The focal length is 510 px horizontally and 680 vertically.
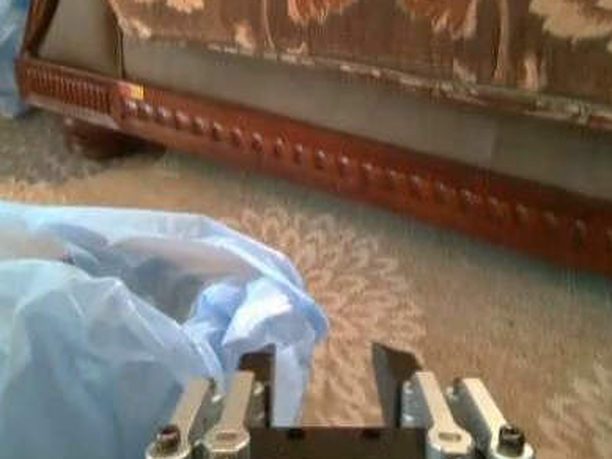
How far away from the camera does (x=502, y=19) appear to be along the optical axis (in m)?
0.619

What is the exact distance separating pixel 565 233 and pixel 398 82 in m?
0.302

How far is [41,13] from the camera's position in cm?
97.0

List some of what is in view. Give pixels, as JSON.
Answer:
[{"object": "garbage bag", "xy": [55, 319]}]

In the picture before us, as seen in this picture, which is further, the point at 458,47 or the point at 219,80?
the point at 219,80

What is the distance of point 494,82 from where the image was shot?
0.637 metres

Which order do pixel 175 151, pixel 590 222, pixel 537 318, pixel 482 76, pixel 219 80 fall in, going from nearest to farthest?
1. pixel 482 76
2. pixel 590 222
3. pixel 537 318
4. pixel 219 80
5. pixel 175 151

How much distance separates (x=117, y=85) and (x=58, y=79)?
0.139 metres

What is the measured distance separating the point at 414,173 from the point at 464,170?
2.97 inches

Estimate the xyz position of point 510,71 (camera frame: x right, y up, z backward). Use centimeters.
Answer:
(25.0, 14.6, -62.9)

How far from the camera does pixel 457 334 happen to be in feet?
2.559

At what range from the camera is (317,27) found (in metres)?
0.700

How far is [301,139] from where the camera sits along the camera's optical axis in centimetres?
86.5

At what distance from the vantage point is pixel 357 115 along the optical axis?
82.0 cm

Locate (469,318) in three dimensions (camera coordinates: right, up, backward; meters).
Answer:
(0.253, -0.103, -0.807)

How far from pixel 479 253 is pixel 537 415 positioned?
0.281 meters

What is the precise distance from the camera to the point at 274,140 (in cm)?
88.0
